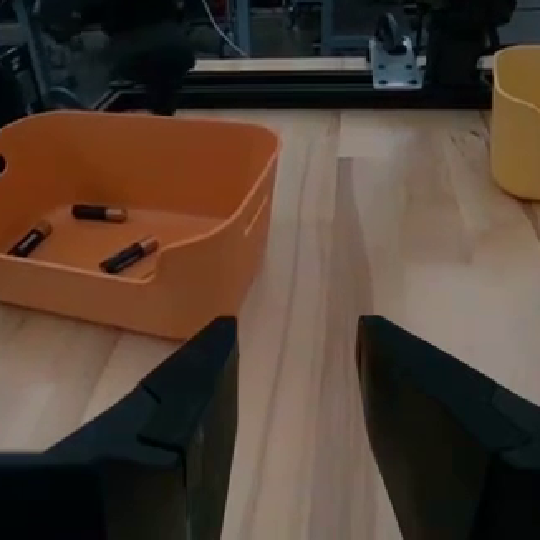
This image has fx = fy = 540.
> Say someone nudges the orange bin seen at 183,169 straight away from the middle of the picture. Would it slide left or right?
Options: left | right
left
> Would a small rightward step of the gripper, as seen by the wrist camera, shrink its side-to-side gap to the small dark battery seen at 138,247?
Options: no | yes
no
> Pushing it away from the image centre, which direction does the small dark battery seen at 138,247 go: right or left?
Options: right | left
left
